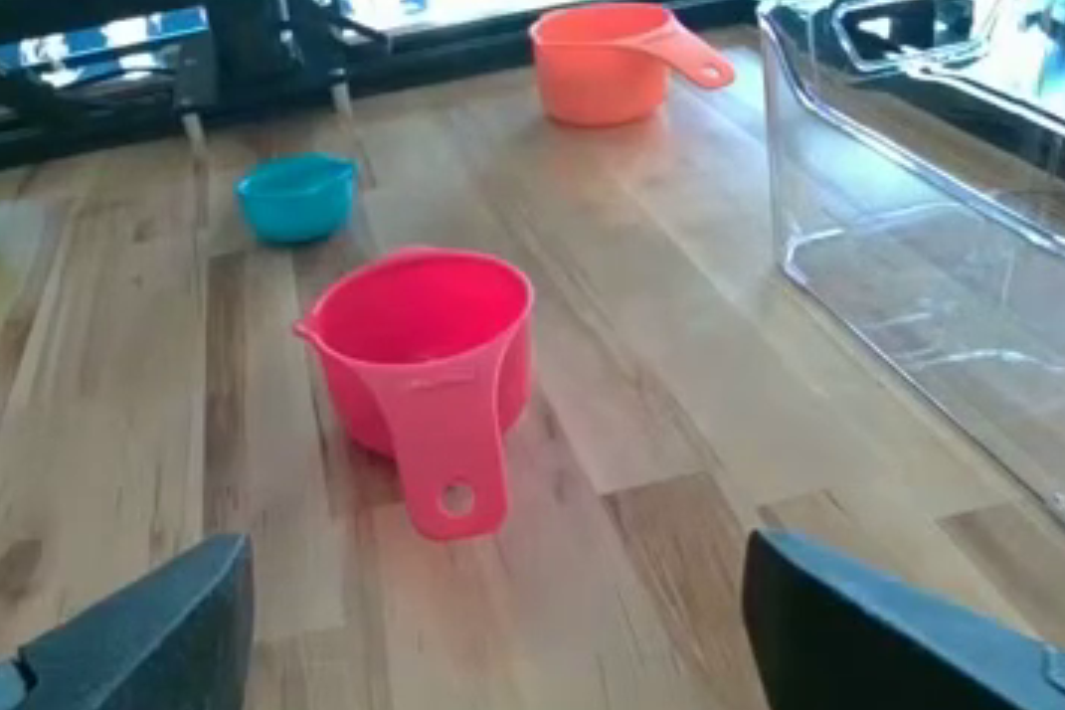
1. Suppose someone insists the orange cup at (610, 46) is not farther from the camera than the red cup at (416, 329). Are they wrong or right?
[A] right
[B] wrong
[B]
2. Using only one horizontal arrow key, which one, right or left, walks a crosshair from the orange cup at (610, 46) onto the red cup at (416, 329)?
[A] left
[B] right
[A]
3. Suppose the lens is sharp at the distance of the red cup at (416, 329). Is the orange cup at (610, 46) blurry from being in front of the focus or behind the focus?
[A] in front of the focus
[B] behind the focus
[B]
